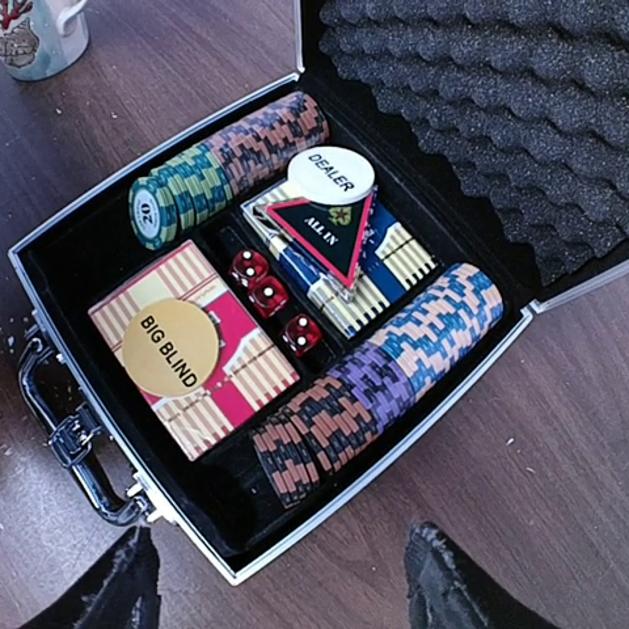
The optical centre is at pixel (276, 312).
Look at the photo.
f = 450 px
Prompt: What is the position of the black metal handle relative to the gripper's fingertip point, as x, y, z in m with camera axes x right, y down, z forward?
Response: (-0.076, 0.042, 0.099)

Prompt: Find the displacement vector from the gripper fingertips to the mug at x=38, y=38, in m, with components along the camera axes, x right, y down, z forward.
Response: (-0.175, -0.253, 0.157)

